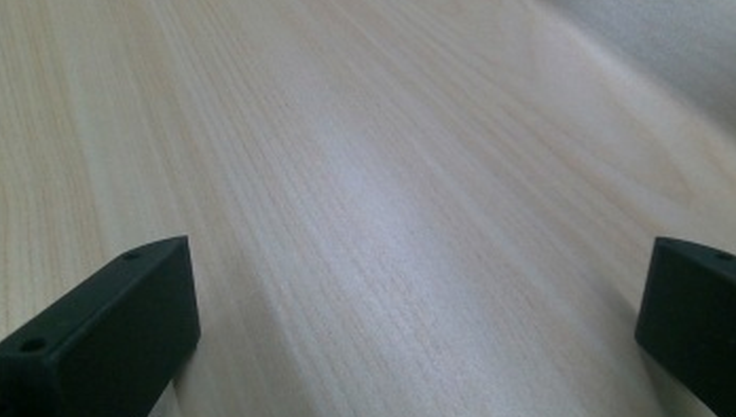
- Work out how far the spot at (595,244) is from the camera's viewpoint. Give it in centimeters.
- 15.4 centimeters
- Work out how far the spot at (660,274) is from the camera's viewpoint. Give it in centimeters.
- 9.5 centimeters
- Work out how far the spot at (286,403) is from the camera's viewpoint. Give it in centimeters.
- 12.4 centimeters
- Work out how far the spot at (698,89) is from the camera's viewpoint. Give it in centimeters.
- 20.0 centimeters
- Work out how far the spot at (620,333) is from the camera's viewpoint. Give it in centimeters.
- 13.6 centimeters
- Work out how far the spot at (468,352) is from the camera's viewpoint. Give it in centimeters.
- 13.3 centimeters
